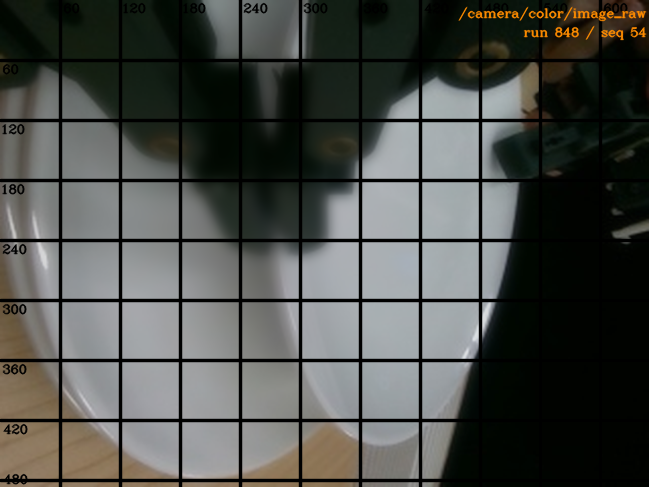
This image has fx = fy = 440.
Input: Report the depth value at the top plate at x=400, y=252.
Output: Around 0.200 m.
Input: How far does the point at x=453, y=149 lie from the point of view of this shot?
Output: Close to 0.215 m.
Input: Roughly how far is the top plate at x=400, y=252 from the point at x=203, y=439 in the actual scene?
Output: 0.112 m
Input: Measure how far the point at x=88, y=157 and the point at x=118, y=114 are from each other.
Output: approx 0.045 m
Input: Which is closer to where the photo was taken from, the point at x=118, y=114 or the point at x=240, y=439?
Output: That would be the point at x=118, y=114.
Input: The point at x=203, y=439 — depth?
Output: It's roughly 0.134 m from the lens.
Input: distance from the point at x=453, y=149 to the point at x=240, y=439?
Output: Around 0.159 m, point to point.
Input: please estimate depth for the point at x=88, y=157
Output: Maybe 0.097 m.
